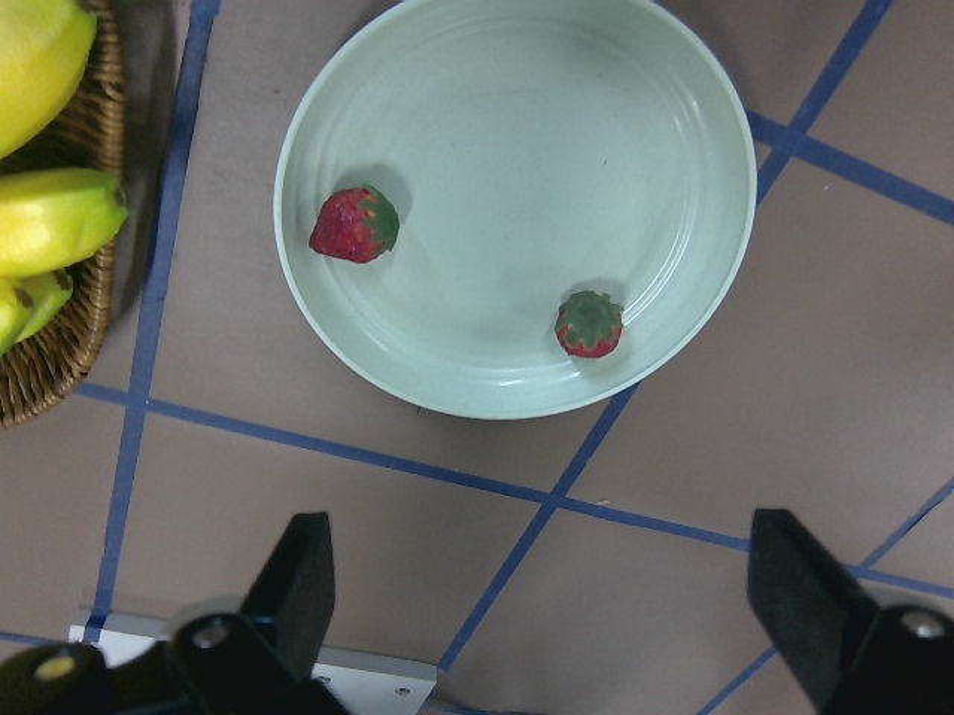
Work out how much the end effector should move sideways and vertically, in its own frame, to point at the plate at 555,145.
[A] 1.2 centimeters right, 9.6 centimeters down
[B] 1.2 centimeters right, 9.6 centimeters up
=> B
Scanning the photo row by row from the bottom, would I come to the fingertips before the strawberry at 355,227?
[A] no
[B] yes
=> B
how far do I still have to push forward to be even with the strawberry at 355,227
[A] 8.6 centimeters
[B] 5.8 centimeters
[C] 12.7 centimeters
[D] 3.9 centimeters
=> C
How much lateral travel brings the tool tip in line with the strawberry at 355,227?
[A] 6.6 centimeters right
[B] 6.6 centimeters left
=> B
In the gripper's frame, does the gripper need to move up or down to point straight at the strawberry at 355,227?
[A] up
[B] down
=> A
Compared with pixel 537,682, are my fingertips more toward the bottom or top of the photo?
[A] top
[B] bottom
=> A
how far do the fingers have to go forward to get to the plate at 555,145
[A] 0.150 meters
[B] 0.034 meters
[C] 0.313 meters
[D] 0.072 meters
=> A
